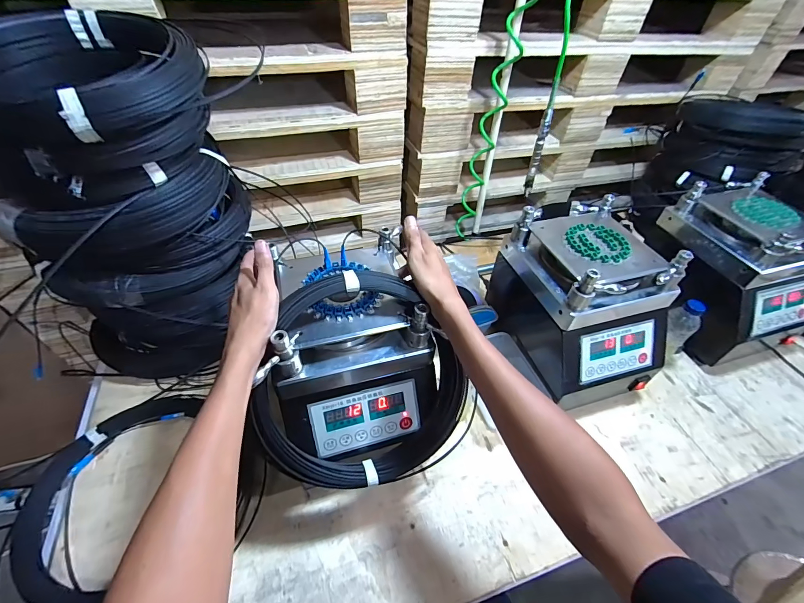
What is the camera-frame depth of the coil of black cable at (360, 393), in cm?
46.4
